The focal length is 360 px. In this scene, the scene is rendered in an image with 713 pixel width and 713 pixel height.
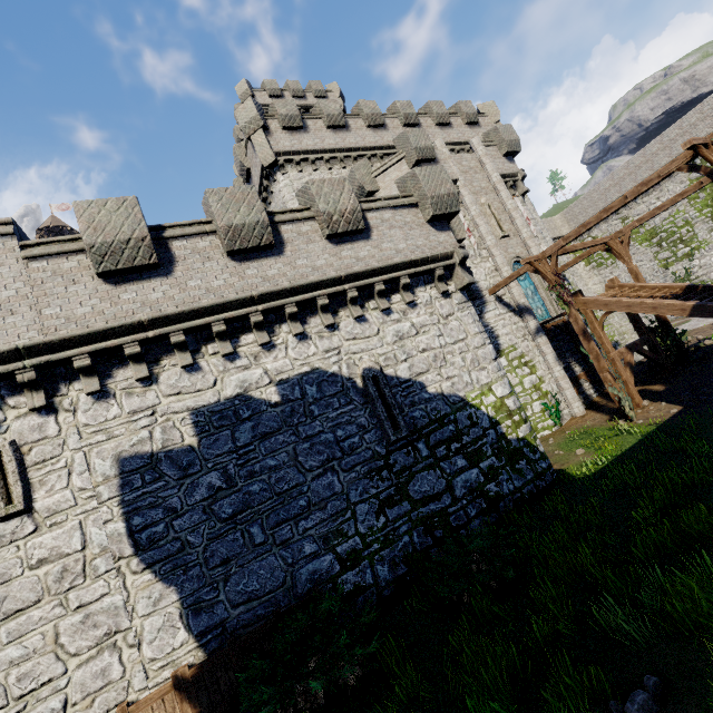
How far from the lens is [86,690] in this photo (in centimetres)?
668

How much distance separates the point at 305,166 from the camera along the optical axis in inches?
857

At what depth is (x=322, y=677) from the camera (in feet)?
18.7

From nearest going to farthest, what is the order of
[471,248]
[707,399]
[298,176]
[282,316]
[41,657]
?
[41,657] → [282,316] → [707,399] → [471,248] → [298,176]

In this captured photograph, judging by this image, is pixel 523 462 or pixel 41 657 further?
pixel 523 462

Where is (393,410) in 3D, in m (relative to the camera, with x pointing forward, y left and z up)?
(10.43, -1.09, -1.58)

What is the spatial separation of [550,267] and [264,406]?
1374 centimetres

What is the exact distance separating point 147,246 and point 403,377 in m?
7.71

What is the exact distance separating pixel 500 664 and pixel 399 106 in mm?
29664

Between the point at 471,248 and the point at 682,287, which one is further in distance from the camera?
the point at 471,248

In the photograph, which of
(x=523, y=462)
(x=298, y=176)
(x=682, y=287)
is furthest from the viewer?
(x=298, y=176)

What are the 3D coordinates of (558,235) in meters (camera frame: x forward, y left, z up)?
(41.00, -23.25, 13.90)

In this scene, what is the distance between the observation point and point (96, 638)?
6.94m

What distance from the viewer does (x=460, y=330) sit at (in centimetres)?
1234

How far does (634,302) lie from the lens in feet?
47.3

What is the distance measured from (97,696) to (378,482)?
6.92m

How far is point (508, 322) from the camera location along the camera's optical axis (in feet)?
61.7

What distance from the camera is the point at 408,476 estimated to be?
1011 cm

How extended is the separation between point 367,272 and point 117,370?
7.22m

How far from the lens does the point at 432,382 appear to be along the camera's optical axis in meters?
11.3

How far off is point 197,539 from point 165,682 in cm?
256

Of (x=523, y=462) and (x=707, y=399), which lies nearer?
(x=523, y=462)

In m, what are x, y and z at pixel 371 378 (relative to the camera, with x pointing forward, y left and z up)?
(10.52, -0.44, -0.64)
